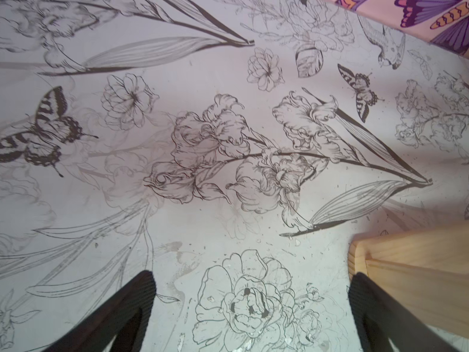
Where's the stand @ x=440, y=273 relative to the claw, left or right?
right
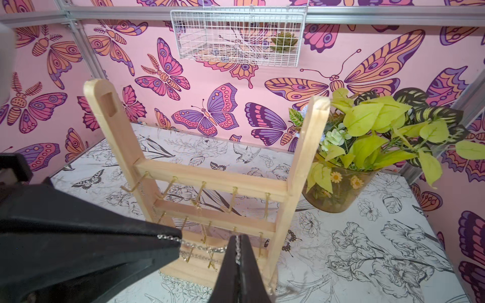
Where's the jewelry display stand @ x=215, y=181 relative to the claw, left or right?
left
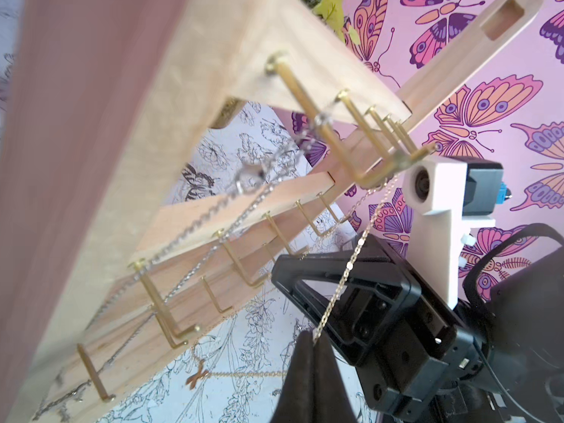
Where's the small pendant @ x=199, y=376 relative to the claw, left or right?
left
